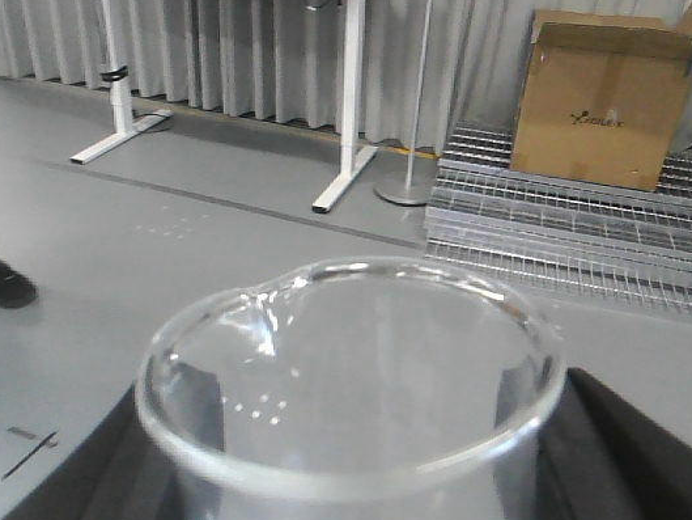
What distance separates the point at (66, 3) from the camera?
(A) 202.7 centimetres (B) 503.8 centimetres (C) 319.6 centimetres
(C) 319.6 centimetres
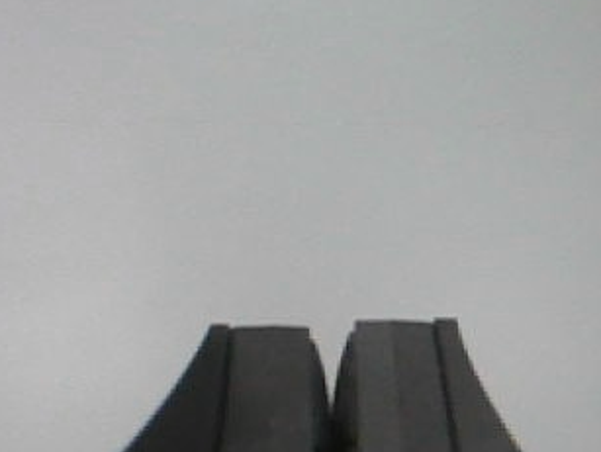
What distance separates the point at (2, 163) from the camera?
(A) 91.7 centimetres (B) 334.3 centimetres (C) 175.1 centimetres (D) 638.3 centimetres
(C) 175.1 centimetres
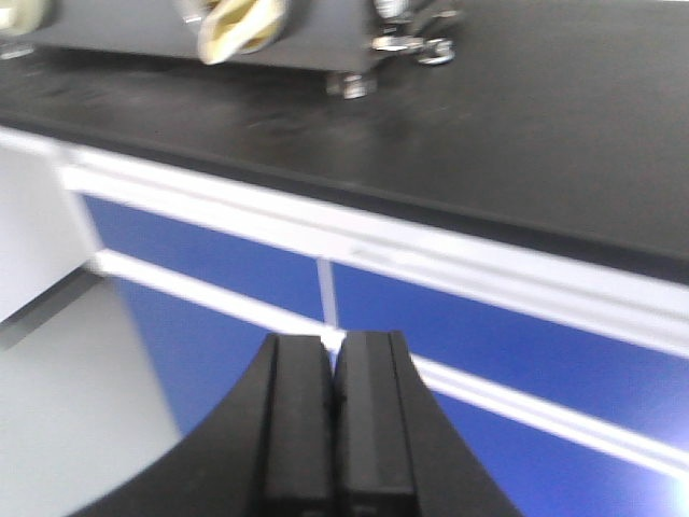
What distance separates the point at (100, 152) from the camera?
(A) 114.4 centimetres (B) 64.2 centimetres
(B) 64.2 centimetres
